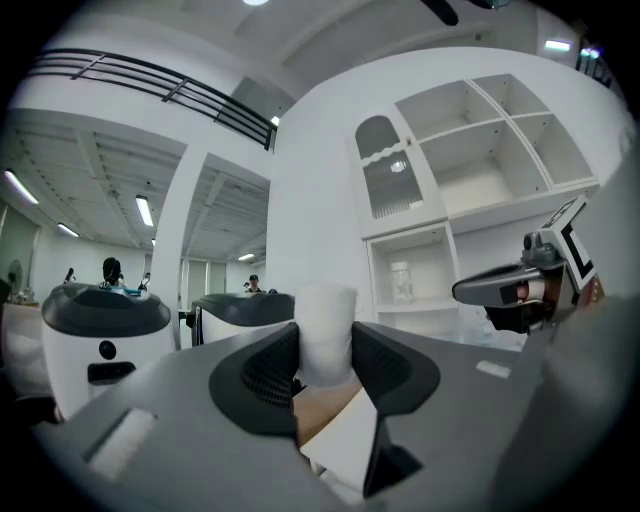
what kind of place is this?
it's a bright indoor room with white walls and a white shelving unit.
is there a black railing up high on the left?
yes, there's a black railing along the upper level on the left.
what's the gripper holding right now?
a white, roughly cylindrical object
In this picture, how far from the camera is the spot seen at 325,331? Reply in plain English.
The spot seen at 325,331 sits about 3.3in away.
